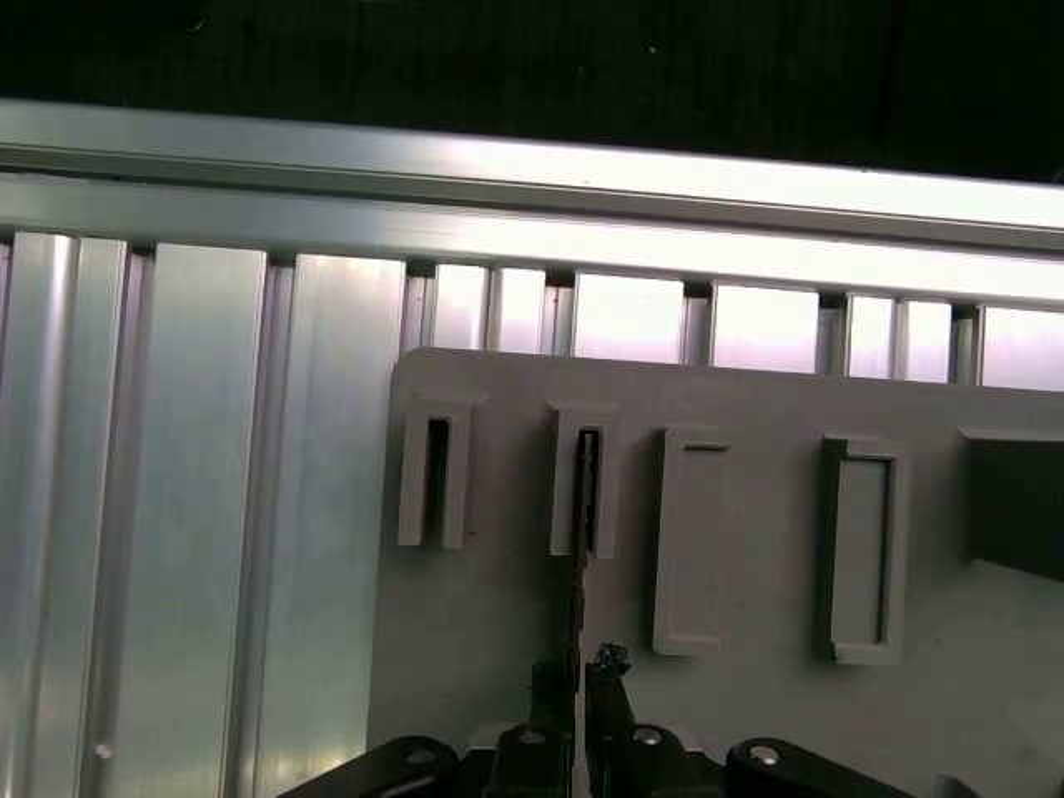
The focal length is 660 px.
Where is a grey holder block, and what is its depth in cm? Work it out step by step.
Location: (866, 469)
Edge pixels: (861, 664), (868, 440)
Apparent span = sqrt((868 - 861)^2 + (664 - 440)^2) = 224 px
Real span ≈ 5.8 cm
Depth = focal length * real span / apparent span = 660 * 5.8 / 224 = 17.1 cm
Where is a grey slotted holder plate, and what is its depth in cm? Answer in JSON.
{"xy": [792, 586], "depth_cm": 18.1}
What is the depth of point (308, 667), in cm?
18.3
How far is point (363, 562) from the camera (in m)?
0.18
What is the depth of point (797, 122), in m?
1.01
